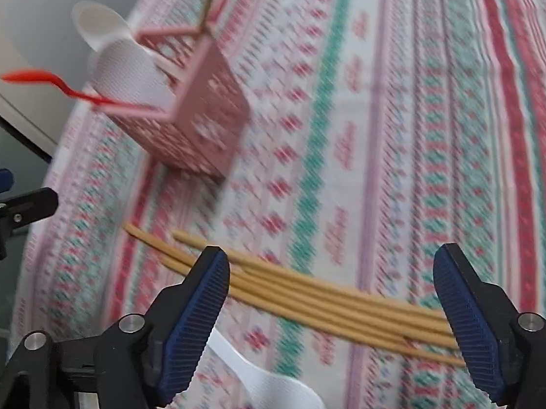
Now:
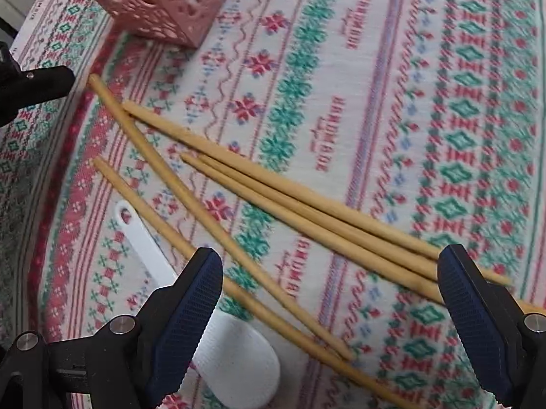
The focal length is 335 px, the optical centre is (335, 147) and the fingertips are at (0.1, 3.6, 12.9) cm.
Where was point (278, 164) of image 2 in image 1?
[305, 264]
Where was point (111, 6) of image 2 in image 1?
[155, 150]
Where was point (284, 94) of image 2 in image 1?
[301, 210]
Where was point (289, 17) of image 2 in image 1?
[295, 148]
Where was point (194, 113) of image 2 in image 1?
[234, 231]
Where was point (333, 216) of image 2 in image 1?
[349, 296]
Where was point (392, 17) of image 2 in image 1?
[373, 138]
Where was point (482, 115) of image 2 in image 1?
[449, 204]
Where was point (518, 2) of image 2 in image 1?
[470, 104]
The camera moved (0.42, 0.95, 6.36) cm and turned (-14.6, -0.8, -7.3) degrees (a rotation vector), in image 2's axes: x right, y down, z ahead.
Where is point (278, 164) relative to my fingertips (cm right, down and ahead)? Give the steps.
In image 1: (305, 264)
Lens distortion: too large to triangulate
Depth ~ 16.0 cm
Right of the camera = (x - centre x) * depth / focal length = (278 - 335) * 16.0 / 335 = -2.7 cm
Down from the camera = (y - centre y) * depth / focal length = (164 - 147) * 16.0 / 335 = 0.8 cm
From the fingertips = (right, down, depth) - fingertips = (-2.7, 0.8, 16.0) - (0.1, 3.6, 12.9) = (-2.8, -2.8, 3.1) cm
Between the fingers? no
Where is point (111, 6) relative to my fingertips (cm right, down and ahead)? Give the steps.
In image 1: (155, 150)
Lens distortion: too large to triangulate
Depth ~ 15.7 cm
Right of the camera ~ -13.6 cm
Down from the camera ~ -8.6 cm
From the fingertips = (right, down, depth) - fingertips = (-13.6, -8.6, 15.7) - (0.1, 3.6, 12.9) = (-13.7, -12.2, 2.8) cm
Between the fingers? no
